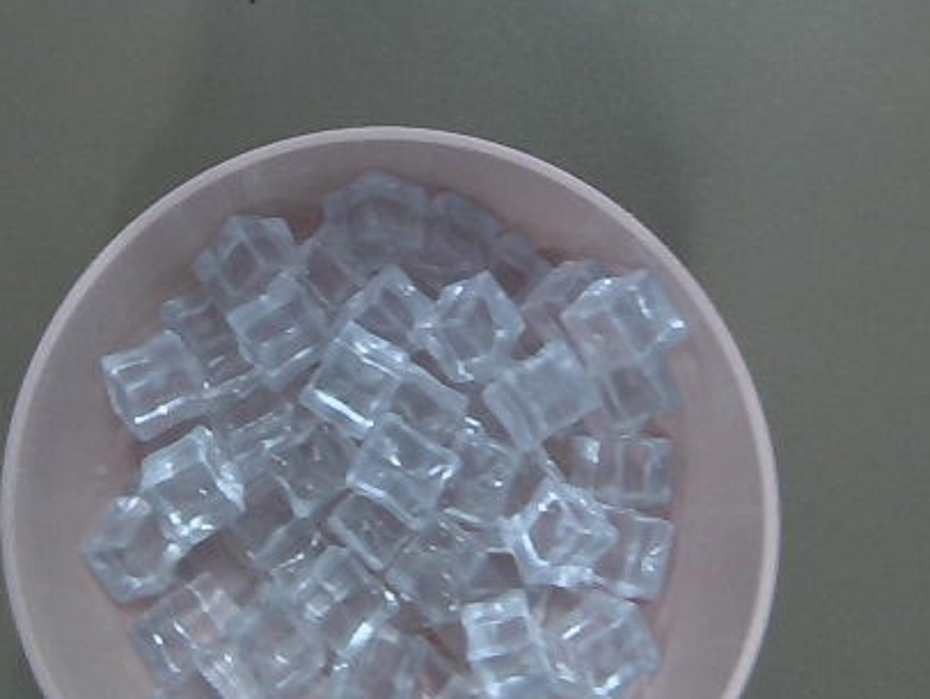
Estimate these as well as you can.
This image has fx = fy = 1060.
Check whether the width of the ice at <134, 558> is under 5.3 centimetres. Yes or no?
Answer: Yes
